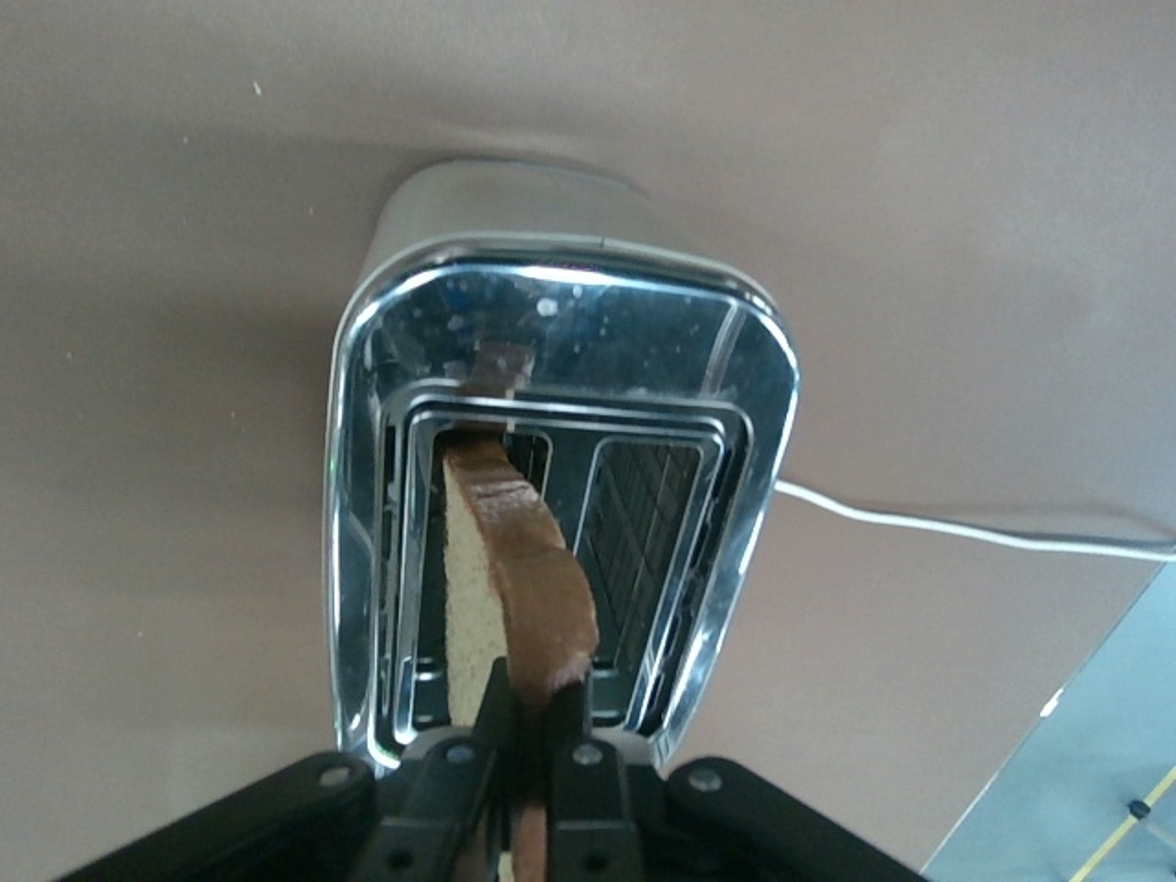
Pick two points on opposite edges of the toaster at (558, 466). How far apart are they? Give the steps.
Actual span ~ 15.0 cm
Edges: (326, 466), (780, 466)
Span in the image = 780 - 326 = 454 px
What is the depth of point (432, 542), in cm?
24.5
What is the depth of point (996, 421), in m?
0.50
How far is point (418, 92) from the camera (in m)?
0.33
